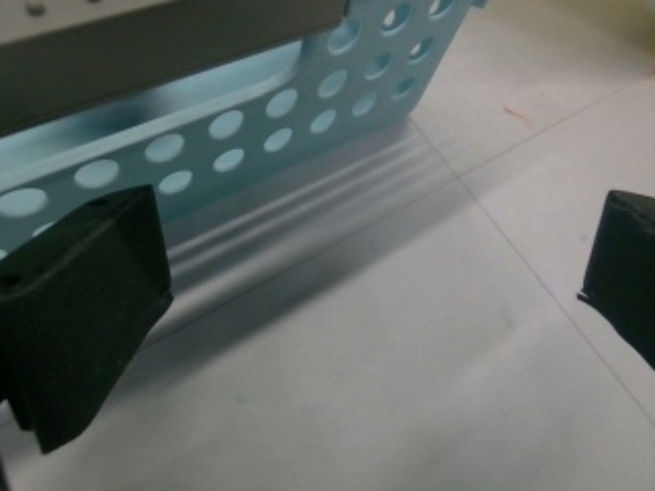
Prompt: is the blue basket at (250, 131) closer than 0.05 m to the camera
Yes or no?
Response: no

Prompt: camera-to-spot at (561, 103) minus camera-to-spot at (469, 365) in m?
Response: around 0.049 m

Prompt: Let me know the depth of the spot at (371, 408). Use m.
Response: around 0.120 m

Prompt: In terms of distance from the camera, by what margin does the spot at (606, 41) exceed the spot at (473, 397) in m?
Response: around 0.072 m

Prompt: Give me the range from the camera to the spot at (209, 369). Use m.
Response: around 0.120 m

